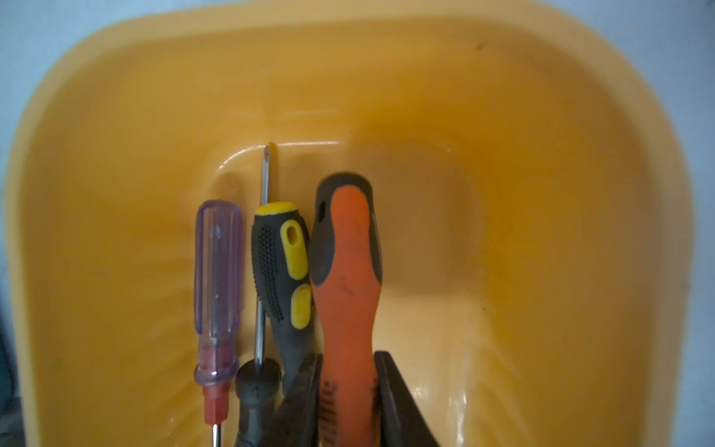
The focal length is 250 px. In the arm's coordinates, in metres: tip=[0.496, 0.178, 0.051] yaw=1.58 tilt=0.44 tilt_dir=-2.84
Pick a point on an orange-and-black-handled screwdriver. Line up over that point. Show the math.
Orange-and-black-handled screwdriver: at (343, 424)
Spot straight below the gripper: (348, 366)
Error right in the picture ≈ 0.002 m
Error up in the picture ≈ 0.001 m
Picture right, in the arm's axes = (cos(yaw), sin(yaw)) = (cos(1.58), sin(1.58)) = (-0.009, 1.000)
Picture up, in the arm's axes = (-sin(yaw), cos(yaw)) = (-1.000, -0.009)
Move = error right · picture right + error up · picture up = 0.002 · (-0.009, 1.000) + 0.001 · (-1.000, -0.009) = (-0.001, 0.002) m
Goal = tip + move = (0.496, 0.178) + (-0.001, 0.002) = (0.495, 0.180) m
Distance to move = √((-0.001)² + 0.002²) = 0.002 m
Lined up already (within 0.02 m)? 0.002 < 0.02, so yes
